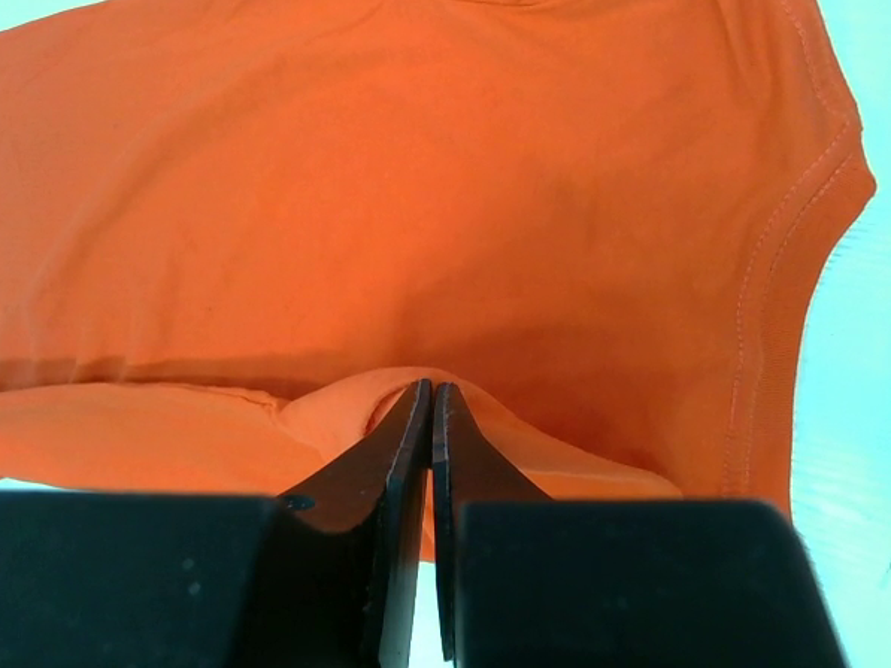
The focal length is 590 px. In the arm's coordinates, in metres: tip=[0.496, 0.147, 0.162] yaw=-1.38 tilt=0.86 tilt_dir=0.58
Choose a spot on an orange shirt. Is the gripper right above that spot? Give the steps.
Orange shirt: pixel (563, 188)
Going straight down, the gripper lands at: (564, 337)
Gap right in the picture ≈ -0.002 m
Gap up in the picture ≈ 0.069 m
Picture right, in the arm's axes = (cos(yaw), sin(yaw)) = (cos(-1.38), sin(-1.38)) = (0.190, -0.982)
Picture up, in the arm's axes = (-sin(yaw), cos(yaw)) = (0.982, 0.190)
Move = gap right × picture right + gap up × picture up = -0.002 × (0.190, -0.982) + 0.069 × (0.982, 0.190) = (0.067, 0.015) m
New position = tip + move = (0.496, 0.147) + (0.067, 0.015) = (0.563, 0.162) m
Distance to move = √(0.067² + 0.015²) = 0.069 m
Lined up (within 0.02 m)? 0.069 ≥ 0.02, so no
